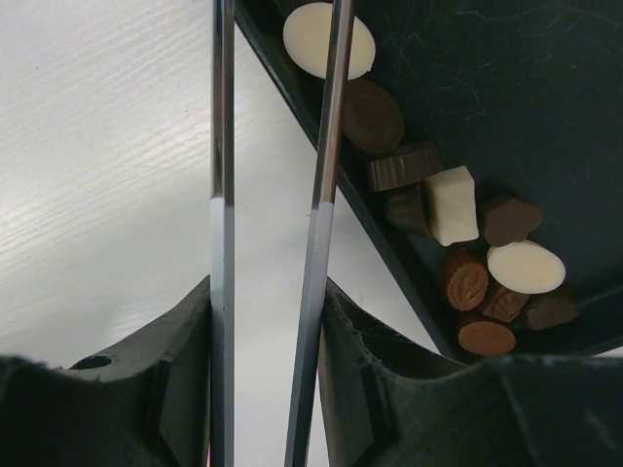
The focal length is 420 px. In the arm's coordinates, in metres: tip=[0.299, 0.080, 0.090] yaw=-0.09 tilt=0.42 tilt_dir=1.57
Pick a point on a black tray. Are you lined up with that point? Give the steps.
Black tray: at (538, 85)
Going straight down, the gripper lands at: (274, 195)
Error right in the picture ≈ 0.119 m
Error up in the picture ≈ 0.058 m
Picture right, in the arm's axes = (cos(yaw), sin(yaw)) = (cos(-0.09), sin(-0.09)) = (0.996, -0.090)
Picture up, in the arm's axes = (-sin(yaw), cos(yaw)) = (0.090, 0.996)
Move = error right × picture right + error up × picture up = 0.119 × (0.996, -0.090) + 0.058 × (0.090, 0.996) = (0.124, 0.047) m
Target = tip + move = (0.299, 0.080) + (0.124, 0.047) = (0.423, 0.127) m
Length of the move = √(0.124² + 0.047²) = 0.133 m
Lined up (within 0.02 m)? 0.133 ≥ 0.02, so no
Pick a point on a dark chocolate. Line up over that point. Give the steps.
Dark chocolate: at (372, 116)
Going straight down, the gripper lands at: (274, 195)
Error right in the picture ≈ 0.043 m
Error up in the picture ≈ 0.045 m
Picture right, in the arm's axes = (cos(yaw), sin(yaw)) = (cos(-0.09), sin(-0.09)) = (0.996, -0.090)
Picture up, in the arm's axes = (-sin(yaw), cos(yaw)) = (0.090, 0.996)
Move = error right × picture right + error up × picture up = 0.043 × (0.996, -0.090) + 0.045 × (0.090, 0.996) = (0.047, 0.041) m
Target = tip + move = (0.299, 0.080) + (0.047, 0.041) = (0.346, 0.121) m
Length of the move = √(0.047² + 0.041²) = 0.062 m
Already lined up (within 0.02 m)? 0.062 ≥ 0.02, so no
